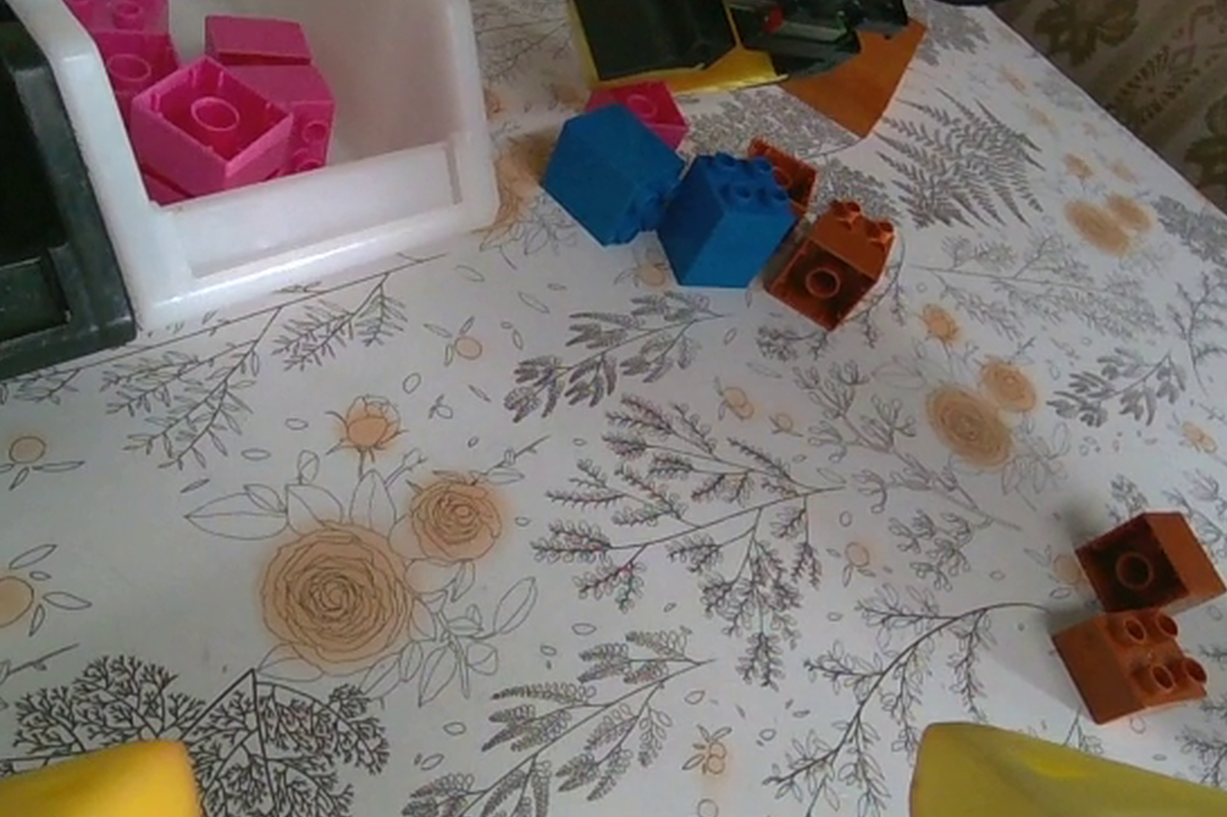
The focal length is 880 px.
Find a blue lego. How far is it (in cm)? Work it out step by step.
Pixel: (611, 174)
Edges: (563, 129), (659, 217)
Apparent span = sqrt((659 - 563)^2 + (217 - 129)^2) = 130 px
Actual span ≈ 4.9 cm
Distance = focal length * actual span / apparent span = 880 * 4.9 / 130 = 33.2 cm
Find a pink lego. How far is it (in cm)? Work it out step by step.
Pixel: (206, 133)
Edges: (172, 186), (243, 84)
Apparent span = sqrt((243 - 172)^2 + (186 - 84)^2) = 124 px
Actual span ≈ 3.7 cm
Distance = focal length * actual span / apparent span = 880 * 3.7 / 124 = 26.3 cm
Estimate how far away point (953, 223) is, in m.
0.433
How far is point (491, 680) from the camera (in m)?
0.233
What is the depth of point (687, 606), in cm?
26.4
